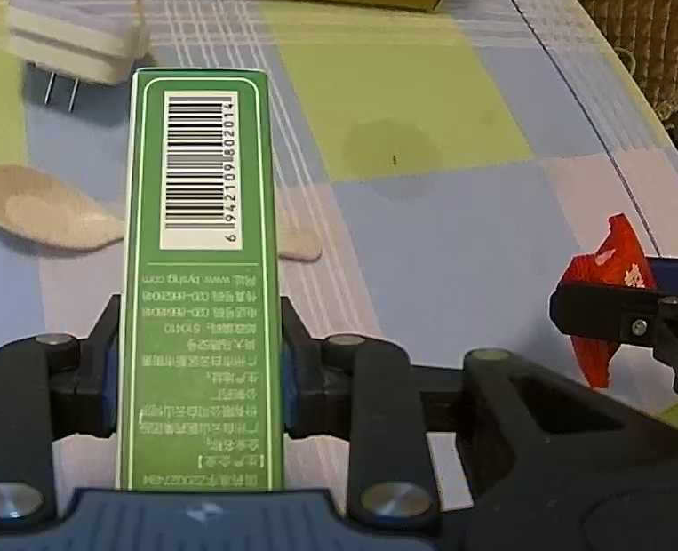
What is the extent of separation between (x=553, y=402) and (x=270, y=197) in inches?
2.66

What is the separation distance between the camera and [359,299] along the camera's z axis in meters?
0.310

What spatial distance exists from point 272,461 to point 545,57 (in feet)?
1.423

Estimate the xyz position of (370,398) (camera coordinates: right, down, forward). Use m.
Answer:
(0.005, 0.017, 0.091)

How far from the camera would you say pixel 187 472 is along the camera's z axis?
110 millimetres

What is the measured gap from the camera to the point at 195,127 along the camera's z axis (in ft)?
0.430

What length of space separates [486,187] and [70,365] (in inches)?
12.09

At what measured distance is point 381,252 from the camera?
1.073 ft

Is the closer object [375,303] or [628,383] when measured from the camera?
[375,303]

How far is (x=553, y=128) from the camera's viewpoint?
42.7 centimetres

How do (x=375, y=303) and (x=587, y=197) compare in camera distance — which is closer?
(x=375, y=303)

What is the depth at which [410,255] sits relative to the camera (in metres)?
0.333

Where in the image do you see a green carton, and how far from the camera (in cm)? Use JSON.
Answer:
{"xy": [201, 260], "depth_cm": 12.2}

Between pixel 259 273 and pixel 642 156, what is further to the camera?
pixel 642 156

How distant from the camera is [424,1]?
42.3cm

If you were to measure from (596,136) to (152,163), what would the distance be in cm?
39.3

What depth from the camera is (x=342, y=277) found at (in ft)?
1.024

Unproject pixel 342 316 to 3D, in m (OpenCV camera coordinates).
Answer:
(0.002, 0.019, 0.303)
